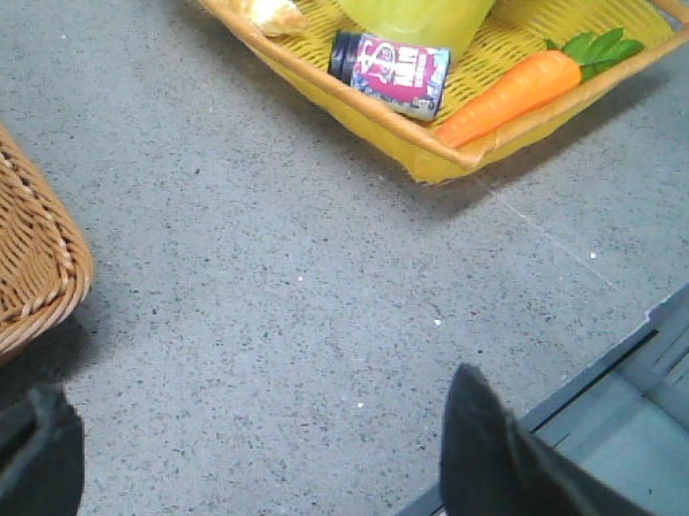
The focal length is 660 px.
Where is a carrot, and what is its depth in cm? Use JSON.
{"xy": [513, 94], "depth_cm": 43.6}
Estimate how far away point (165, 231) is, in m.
0.394
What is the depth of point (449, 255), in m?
0.396
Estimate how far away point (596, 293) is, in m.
0.384
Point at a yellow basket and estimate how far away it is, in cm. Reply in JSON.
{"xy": [318, 81], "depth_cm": 39.6}
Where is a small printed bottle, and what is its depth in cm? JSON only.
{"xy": [388, 70], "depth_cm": 43.3}
